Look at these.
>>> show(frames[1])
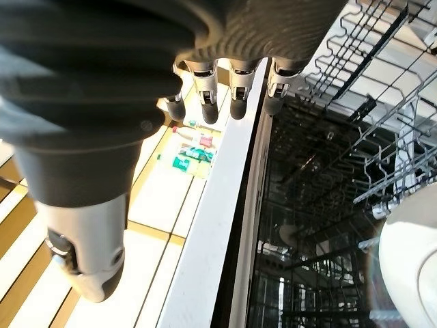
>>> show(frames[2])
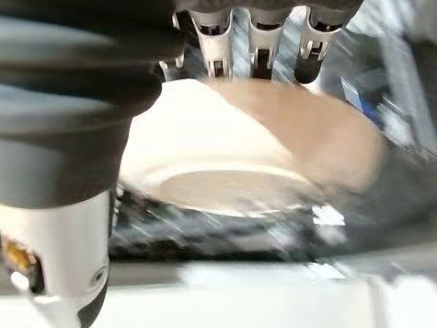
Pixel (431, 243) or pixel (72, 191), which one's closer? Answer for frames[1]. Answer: pixel (72, 191)
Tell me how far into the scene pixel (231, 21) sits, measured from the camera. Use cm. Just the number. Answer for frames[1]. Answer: 6.7
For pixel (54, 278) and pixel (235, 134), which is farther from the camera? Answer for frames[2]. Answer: pixel (235, 134)
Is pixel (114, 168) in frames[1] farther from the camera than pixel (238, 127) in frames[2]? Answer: No.
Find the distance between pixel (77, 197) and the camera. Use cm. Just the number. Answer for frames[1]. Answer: 6.2
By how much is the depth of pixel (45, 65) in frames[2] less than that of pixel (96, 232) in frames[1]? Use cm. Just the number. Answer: 2.4
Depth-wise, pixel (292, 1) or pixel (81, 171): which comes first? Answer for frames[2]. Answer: pixel (81, 171)
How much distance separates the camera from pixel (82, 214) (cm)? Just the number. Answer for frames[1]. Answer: 6.5
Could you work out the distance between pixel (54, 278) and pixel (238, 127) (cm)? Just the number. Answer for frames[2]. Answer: 7.5
